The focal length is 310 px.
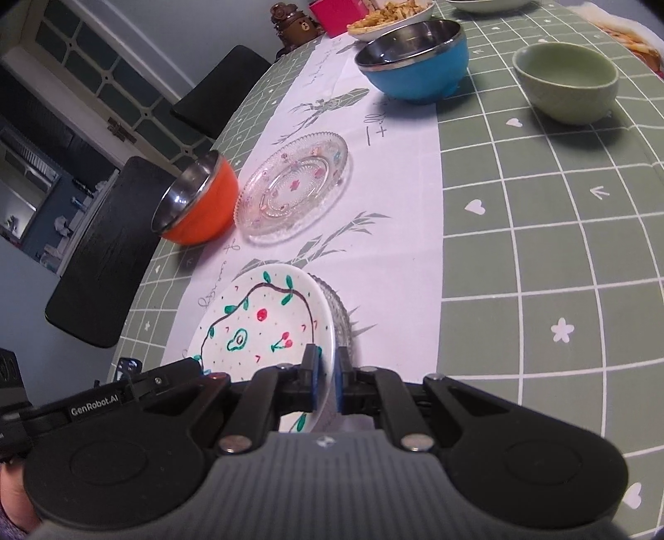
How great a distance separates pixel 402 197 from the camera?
241mm

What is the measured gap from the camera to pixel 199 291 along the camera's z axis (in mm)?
336

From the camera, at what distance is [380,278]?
21.5 cm

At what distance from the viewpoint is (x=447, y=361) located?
16.2cm

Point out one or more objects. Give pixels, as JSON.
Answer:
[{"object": "panelled glass door", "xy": [104, 83]}]

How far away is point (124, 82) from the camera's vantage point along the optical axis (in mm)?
1165

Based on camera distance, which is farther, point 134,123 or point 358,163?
point 134,123

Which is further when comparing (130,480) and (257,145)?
(257,145)

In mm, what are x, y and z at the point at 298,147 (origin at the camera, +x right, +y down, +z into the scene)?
(-35, -164, 362)

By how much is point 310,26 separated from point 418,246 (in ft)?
3.091

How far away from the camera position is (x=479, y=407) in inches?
2.74

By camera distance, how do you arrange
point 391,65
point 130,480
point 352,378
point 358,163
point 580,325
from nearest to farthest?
point 130,480 → point 352,378 → point 580,325 → point 391,65 → point 358,163

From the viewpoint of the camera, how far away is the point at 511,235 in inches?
6.87

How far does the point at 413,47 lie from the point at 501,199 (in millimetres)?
242

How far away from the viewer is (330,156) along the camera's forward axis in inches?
12.67

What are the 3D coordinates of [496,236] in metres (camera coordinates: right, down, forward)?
(0.110, -0.028, 0.181)

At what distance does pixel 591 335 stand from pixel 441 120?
236mm

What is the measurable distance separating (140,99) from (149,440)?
6.190 ft
